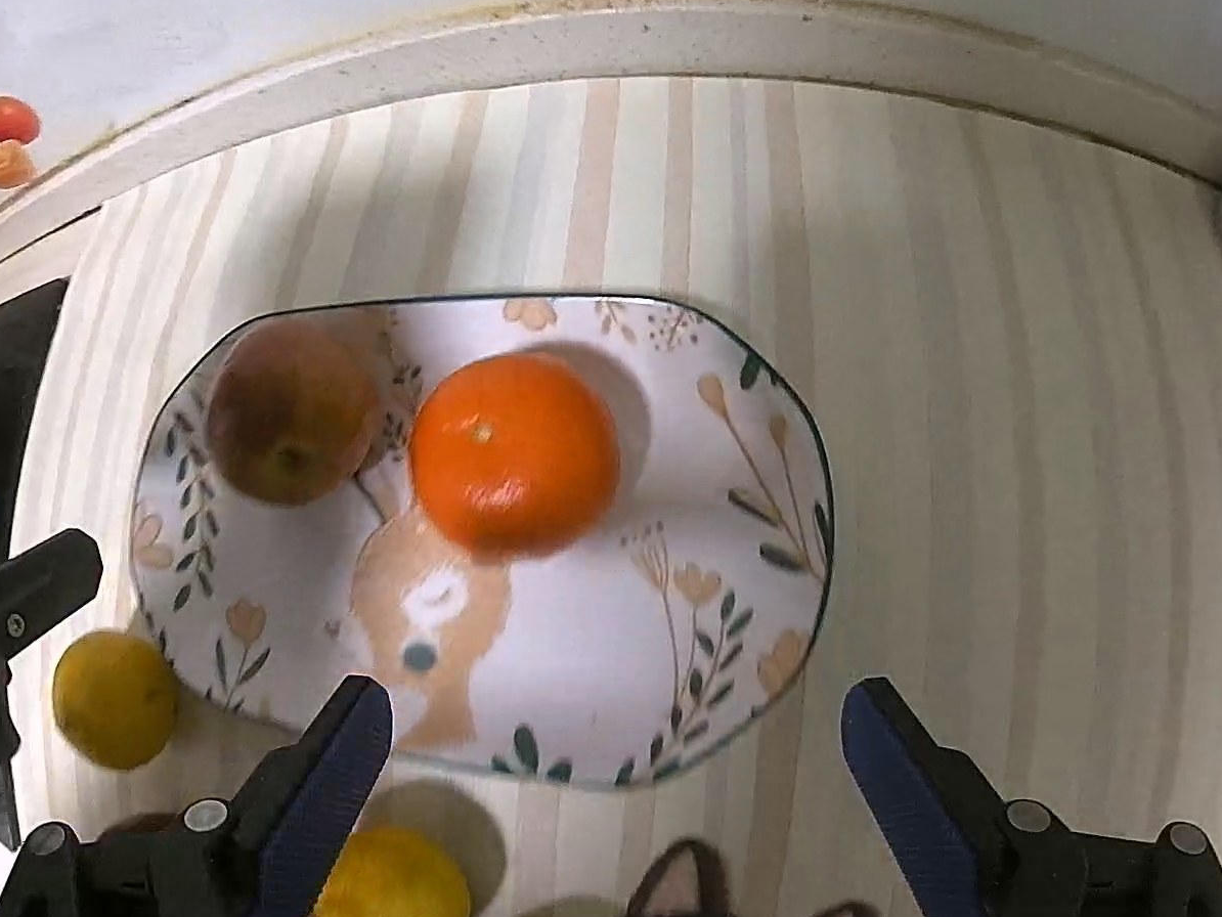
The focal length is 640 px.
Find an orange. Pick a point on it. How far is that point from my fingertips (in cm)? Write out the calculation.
Where the fingertips would meet: pixel (618, 687), depth ≈ 12.9 cm
Orange: pixel (513, 451), depth ≈ 17.2 cm
Ahead = object depth - fingertip depth = 17.2 - 12.9 = 4.3 cm
Right of the fingertips ≈ -2.9 cm
Down from the fingertips ≈ -5.3 cm
Straight-line distance = √(ahead² + right² + down²) = √(4.3² + (-2.9)² + (-5.3)²) = 7.4 cm
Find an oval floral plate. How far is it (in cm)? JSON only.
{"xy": [604, 664], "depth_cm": 20.7}
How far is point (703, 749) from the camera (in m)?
0.179
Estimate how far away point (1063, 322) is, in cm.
21.0
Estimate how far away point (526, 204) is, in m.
0.248
